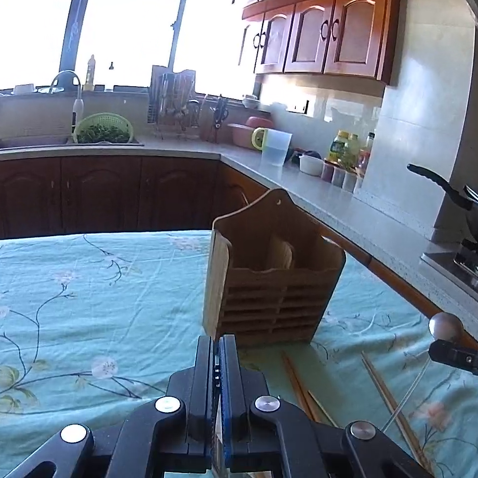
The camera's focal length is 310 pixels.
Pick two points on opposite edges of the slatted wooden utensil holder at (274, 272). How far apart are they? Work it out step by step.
Physical size ≈ 19.2 cm
Edge pixels: (266, 343), (285, 191)
Size in pixels = √((285 - 266)² + (343 - 191)²) = 153 px
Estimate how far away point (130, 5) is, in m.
1.30
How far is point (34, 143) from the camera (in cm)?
139.5
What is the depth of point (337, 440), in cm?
6.8
